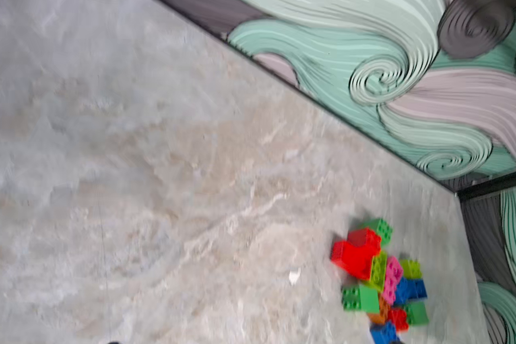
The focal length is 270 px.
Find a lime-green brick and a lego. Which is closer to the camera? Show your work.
Lime-green brick: at (411, 266), depth ≈ 49.9 cm
Lego: at (360, 298), depth ≈ 38.1 cm
Compare the depths: 38.1 < 49.9
Answer: lego
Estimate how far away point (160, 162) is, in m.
0.313
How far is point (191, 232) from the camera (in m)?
0.307
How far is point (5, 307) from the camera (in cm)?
20.8
